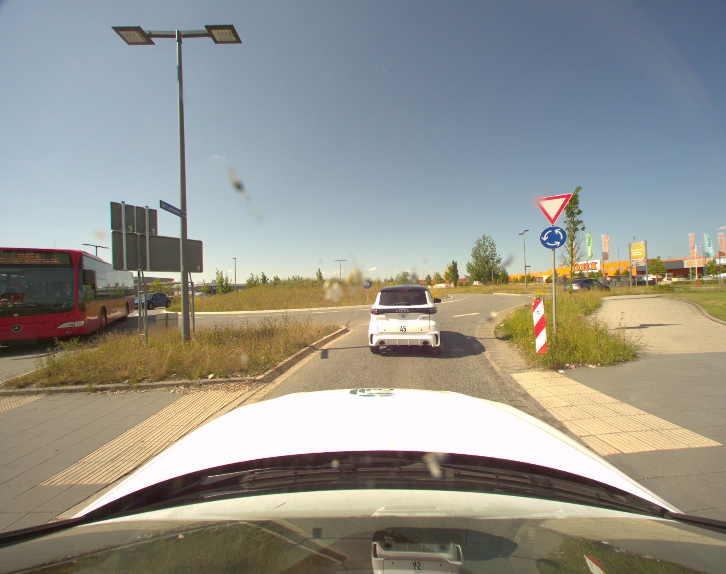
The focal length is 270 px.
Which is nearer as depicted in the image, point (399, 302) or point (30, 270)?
point (399, 302)

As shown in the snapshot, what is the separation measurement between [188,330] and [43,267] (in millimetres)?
5224

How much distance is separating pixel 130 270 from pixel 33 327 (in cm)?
459

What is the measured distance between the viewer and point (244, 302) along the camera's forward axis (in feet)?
64.9

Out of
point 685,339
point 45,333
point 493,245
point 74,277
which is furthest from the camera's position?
point 493,245

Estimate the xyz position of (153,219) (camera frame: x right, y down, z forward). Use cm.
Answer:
(-536, -163, 677)

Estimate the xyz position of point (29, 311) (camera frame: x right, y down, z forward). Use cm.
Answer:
(-974, 74, 782)

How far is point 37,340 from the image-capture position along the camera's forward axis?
9.50 m

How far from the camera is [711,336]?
586 centimetres

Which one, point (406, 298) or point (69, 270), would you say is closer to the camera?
point (406, 298)

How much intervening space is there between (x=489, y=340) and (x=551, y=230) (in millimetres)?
3242

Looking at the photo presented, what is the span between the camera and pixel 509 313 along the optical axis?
32.5ft

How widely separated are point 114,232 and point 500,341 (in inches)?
371

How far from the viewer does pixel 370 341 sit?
5.63 meters

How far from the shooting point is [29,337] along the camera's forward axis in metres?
7.85

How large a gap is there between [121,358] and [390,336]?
5.10 m

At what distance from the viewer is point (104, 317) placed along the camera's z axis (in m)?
10.5

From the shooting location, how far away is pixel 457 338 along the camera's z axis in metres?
7.03

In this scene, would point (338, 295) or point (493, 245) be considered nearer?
point (338, 295)

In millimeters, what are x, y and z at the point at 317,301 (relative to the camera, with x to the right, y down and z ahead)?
(-3267, 1056, 17588)

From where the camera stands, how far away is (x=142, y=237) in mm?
6577

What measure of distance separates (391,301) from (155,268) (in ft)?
19.5

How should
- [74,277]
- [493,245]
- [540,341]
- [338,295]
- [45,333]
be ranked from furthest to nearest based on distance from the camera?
[493,245]
[338,295]
[74,277]
[45,333]
[540,341]
